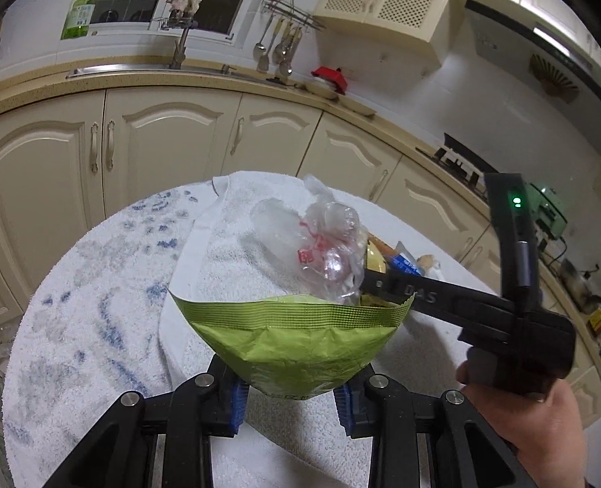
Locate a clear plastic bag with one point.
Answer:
[320, 246]

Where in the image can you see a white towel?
[93, 308]

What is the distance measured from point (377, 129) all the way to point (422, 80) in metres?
0.71

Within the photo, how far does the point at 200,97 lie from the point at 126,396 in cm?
65.5

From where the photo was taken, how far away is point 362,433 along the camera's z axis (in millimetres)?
62

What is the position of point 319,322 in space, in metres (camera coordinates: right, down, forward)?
(0.005, 0.021, 0.067)

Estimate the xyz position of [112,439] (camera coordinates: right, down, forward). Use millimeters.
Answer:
(-51, 54, 41)

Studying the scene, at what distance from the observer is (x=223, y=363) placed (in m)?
0.08

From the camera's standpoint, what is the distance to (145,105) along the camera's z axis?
43.9 cm

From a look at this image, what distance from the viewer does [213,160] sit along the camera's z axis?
699 millimetres

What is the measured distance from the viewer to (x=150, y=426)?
5.3 centimetres

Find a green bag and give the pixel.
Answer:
(291, 340)

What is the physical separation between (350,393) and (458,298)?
0.09 metres

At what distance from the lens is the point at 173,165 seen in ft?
1.98

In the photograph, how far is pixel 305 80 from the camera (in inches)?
55.34

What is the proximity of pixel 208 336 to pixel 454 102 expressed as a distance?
1.59m

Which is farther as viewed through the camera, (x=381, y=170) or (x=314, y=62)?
(x=314, y=62)

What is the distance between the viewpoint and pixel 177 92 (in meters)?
0.47

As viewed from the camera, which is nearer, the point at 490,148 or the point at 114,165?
the point at 114,165

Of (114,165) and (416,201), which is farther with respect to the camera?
(416,201)
